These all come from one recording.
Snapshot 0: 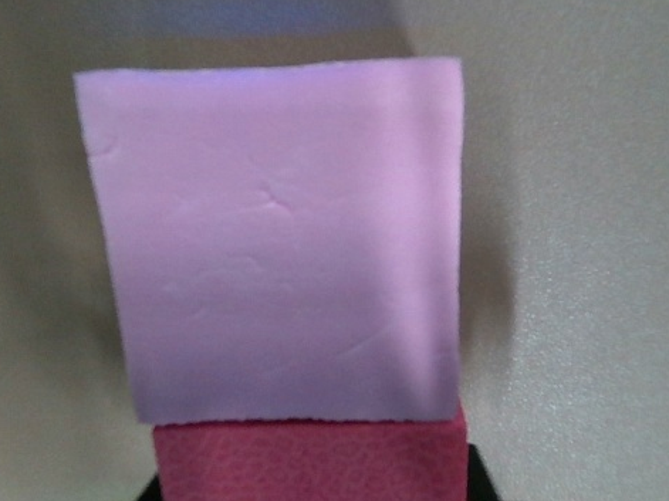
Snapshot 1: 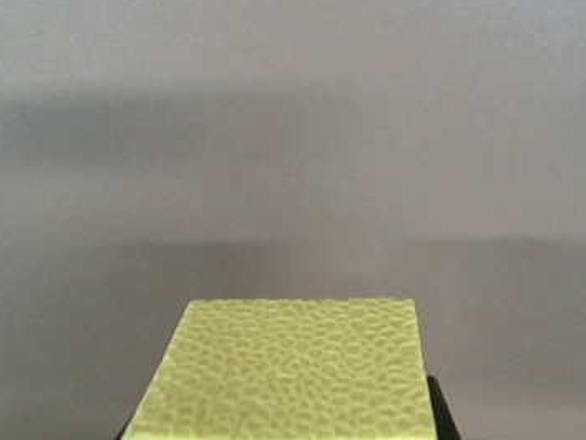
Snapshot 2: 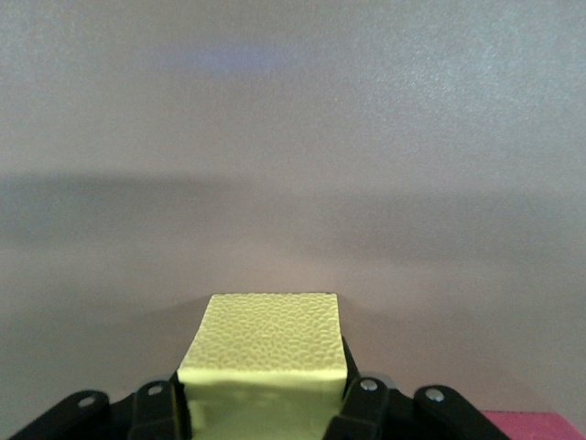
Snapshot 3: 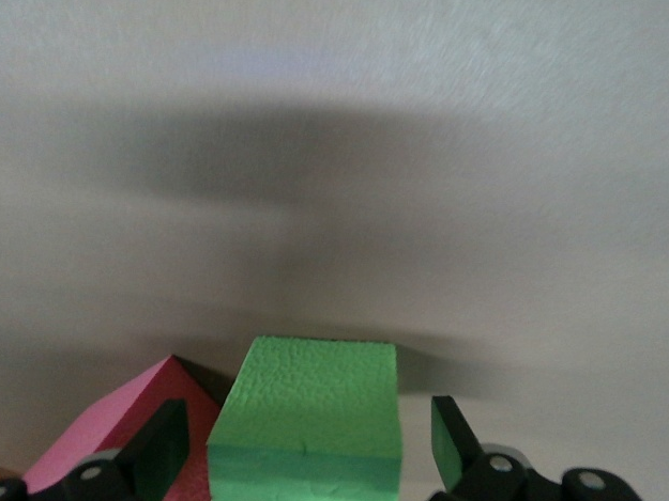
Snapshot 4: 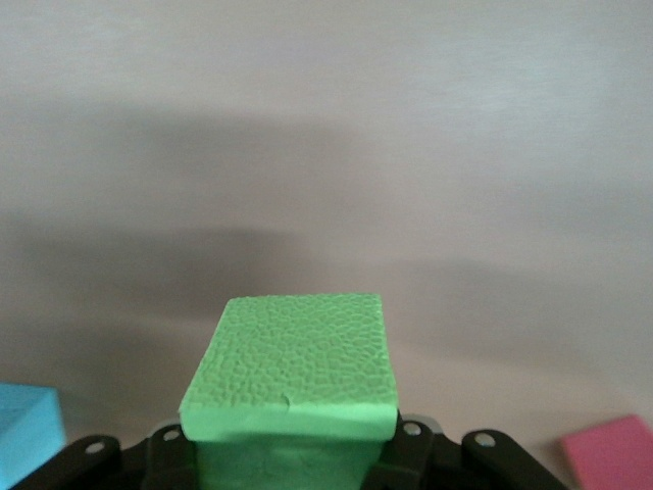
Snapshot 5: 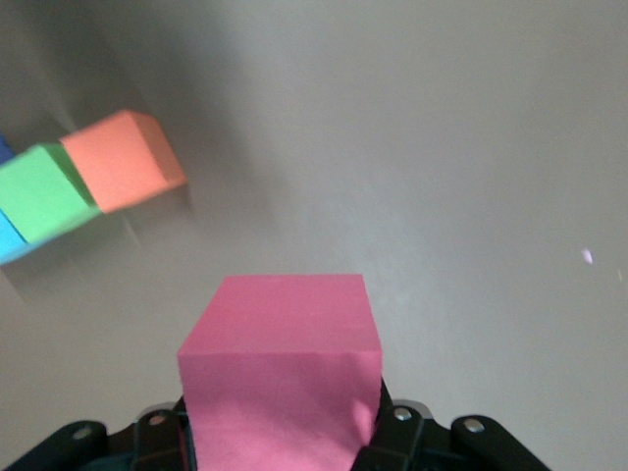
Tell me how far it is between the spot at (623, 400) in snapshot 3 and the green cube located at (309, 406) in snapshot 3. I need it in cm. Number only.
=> 12.9
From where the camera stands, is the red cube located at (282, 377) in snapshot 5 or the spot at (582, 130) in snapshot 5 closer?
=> red cube located at (282, 377) in snapshot 5
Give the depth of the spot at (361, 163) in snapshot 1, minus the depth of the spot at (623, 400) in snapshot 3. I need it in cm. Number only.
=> 9.8
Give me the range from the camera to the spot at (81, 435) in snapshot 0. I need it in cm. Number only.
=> 18.0
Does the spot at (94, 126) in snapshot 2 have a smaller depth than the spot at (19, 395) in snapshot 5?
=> yes
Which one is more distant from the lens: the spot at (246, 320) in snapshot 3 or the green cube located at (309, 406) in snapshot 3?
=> spot at (246, 320) in snapshot 3
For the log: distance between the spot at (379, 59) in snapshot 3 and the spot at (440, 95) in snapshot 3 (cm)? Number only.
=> 2.3
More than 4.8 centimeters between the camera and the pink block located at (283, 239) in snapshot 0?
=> yes
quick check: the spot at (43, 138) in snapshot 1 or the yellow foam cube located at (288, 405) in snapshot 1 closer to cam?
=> yellow foam cube located at (288, 405) in snapshot 1
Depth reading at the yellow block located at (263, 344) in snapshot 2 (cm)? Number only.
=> 12.9
